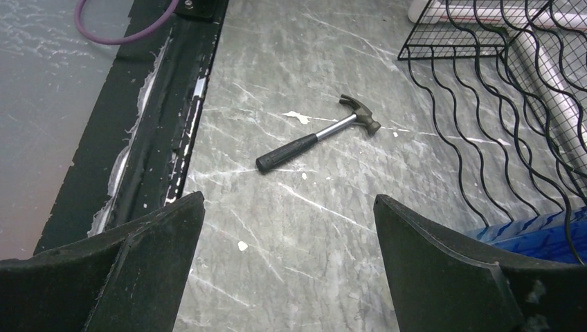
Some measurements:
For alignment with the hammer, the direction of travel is left.
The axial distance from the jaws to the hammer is 5.7 inches.
